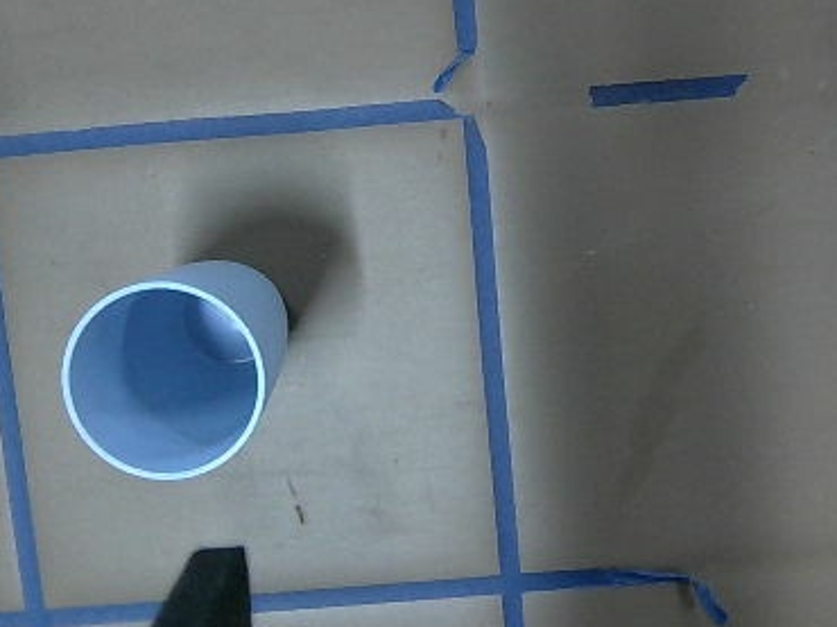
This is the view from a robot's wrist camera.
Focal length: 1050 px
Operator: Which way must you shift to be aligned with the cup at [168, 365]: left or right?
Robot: left
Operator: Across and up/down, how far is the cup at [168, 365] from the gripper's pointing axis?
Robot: left: 16.4 cm, down: 6.4 cm
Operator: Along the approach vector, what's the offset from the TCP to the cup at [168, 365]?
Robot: 32.1 cm
